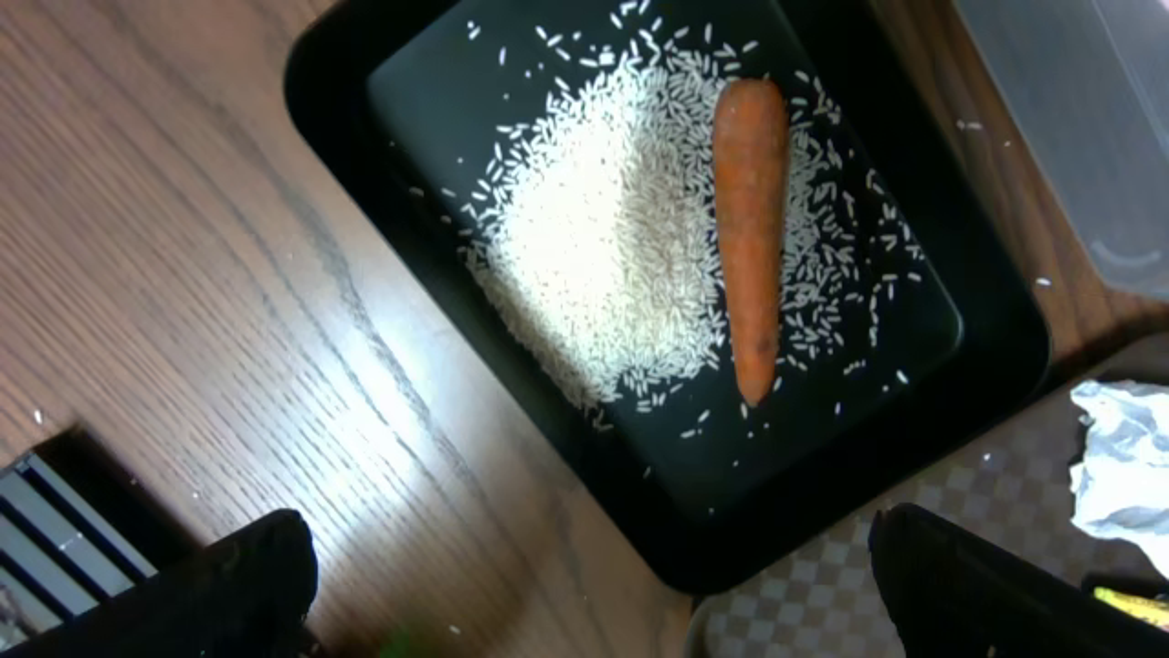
Input: how wide the orange carrot is? Tell me briefly.
Output: Width-wise, the orange carrot comes in at 2.4 centimeters.
Input: What's the real length of the orange carrot, longest dimension? Use a full sentence.
Output: The longest measurement of the orange carrot is around 13.5 centimeters.
Input: Which of these is closer to the viewer: the orange carrot or the black tray at [716, 514]? Use a full sentence.
Output: From the camera's viewpoint, the closer of the orange carrot and the black tray at [716, 514] is the orange carrot.
